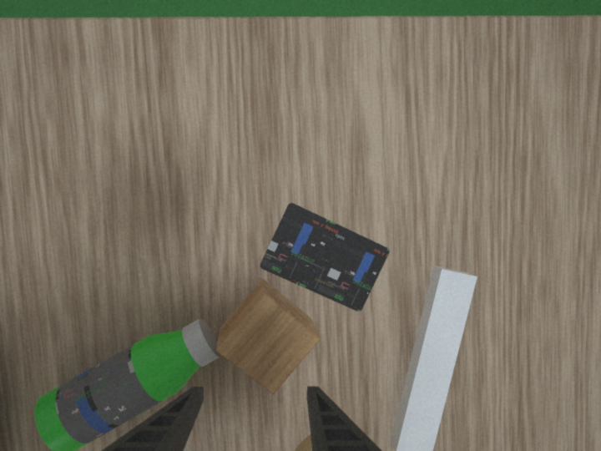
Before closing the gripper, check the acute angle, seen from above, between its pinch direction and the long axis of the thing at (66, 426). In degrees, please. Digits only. 29
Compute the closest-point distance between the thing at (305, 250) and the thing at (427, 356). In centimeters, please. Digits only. 3.8
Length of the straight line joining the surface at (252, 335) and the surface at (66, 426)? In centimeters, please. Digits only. 13.1
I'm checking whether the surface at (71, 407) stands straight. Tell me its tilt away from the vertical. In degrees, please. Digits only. 63
